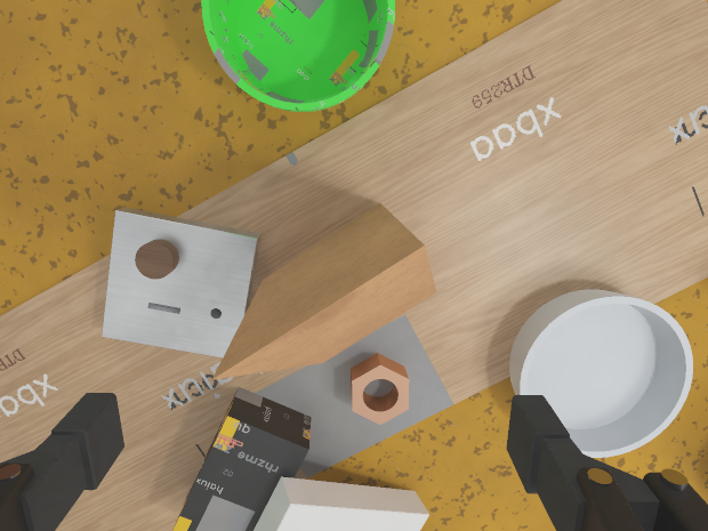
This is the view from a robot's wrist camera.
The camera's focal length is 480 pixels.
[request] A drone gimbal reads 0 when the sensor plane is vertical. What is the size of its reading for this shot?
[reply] 76°
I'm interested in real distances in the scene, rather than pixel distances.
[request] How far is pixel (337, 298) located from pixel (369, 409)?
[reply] 0.174 m
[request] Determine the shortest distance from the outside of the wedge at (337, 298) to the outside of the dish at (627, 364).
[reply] 0.065 m
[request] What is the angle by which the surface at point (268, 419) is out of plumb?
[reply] 0°
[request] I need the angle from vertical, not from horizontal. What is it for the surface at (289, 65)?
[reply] 90°
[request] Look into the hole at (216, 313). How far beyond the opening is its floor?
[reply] 0.014 m
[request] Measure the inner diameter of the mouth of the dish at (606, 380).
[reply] 0.106 m
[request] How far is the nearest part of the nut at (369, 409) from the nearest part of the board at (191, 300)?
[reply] 0.078 m
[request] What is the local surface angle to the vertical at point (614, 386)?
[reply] 90°
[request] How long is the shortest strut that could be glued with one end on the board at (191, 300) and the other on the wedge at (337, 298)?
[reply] 0.006 m
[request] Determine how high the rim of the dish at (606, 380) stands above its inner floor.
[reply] 0.023 m
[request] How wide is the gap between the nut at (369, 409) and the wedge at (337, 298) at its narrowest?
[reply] 0.014 m
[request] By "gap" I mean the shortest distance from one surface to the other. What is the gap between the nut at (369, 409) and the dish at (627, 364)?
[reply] 0.072 m
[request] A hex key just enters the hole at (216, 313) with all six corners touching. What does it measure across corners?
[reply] 0.007 m
